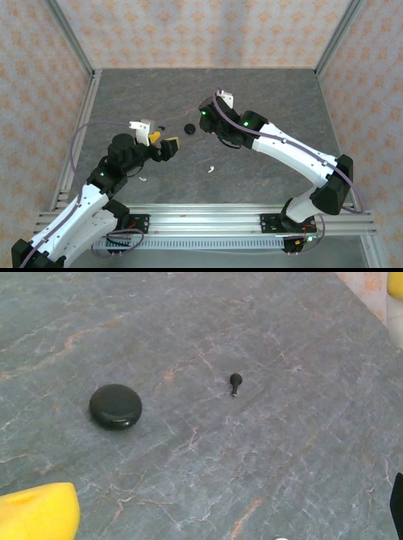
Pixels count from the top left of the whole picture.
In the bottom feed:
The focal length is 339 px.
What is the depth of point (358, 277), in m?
0.836
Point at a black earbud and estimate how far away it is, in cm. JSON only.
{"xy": [235, 383], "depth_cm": 42.3}
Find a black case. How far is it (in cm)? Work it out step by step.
Position in the image: (114, 406)
Edge pixels: (89, 403), (140, 409)
Span in pixels = sqrt((140 - 89)**2 + (409 - 403)**2) = 51 px
Real span ~ 4.7 cm
Distance = focal length * real span / span in pixels = 339 * 4.7 / 51 = 31.2 cm
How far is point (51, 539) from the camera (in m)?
0.081
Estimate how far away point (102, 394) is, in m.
0.321
